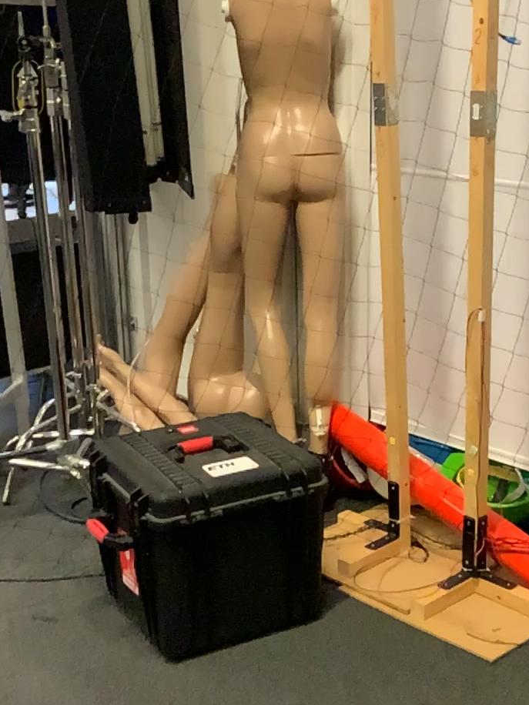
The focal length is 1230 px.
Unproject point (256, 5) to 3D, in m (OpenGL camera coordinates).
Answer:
(-0.02, 0.94, -3.33)

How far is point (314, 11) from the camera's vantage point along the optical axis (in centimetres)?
329

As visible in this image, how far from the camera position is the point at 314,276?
3514mm

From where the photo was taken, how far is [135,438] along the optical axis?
3.10 metres

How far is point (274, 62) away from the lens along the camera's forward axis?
3355 millimetres

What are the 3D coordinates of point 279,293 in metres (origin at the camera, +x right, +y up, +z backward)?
(0.05, 0.17, -3.57)

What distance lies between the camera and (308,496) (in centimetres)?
291

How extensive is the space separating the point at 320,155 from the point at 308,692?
58.0 inches

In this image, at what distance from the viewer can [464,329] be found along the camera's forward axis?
279cm

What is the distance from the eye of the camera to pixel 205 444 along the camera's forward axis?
2.96 meters

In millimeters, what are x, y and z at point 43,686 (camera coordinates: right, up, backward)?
(-495, -749, -2758)

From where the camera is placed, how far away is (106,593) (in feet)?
10.3

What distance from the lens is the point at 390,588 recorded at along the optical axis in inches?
123
